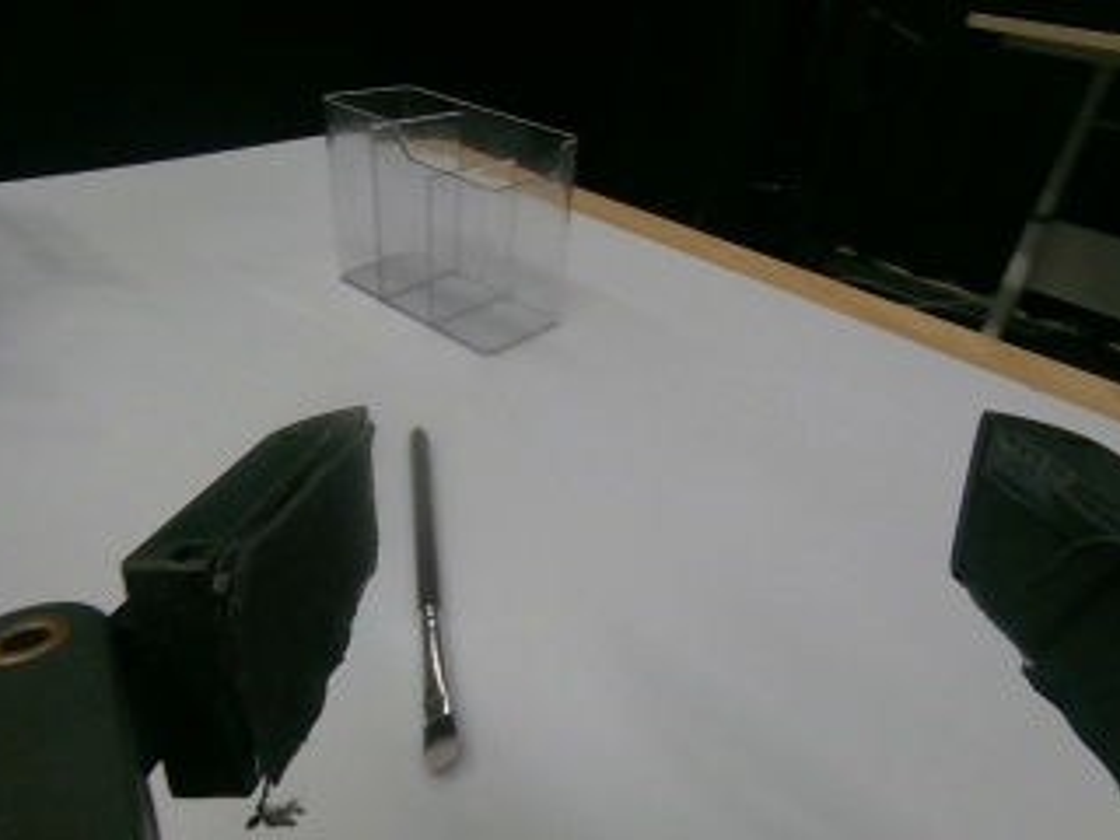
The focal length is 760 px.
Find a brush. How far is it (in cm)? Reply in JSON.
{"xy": [428, 596], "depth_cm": 25.2}
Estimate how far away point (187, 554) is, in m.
0.064
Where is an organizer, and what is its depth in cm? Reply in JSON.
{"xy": [453, 211], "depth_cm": 35.7}
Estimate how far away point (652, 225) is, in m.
0.623
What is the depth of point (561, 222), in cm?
38.0
